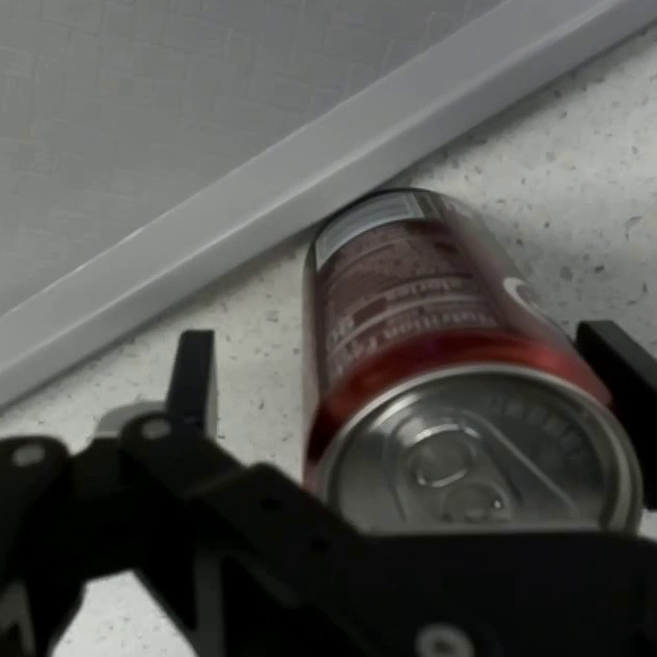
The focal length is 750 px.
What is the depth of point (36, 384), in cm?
22.0
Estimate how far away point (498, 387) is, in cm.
12.5
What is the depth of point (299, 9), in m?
0.191
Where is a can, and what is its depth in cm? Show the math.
Location: (467, 436)
Endpoints: (305, 361), (582, 358)
Size in the image = √((582 - 305)² + (361 - 358)²) = 277 px
Physical size ≈ 5.1 cm
Distance from the camera = focal length × physical size / size in the image = 750 × 5.1 / 277 = 13.8 cm
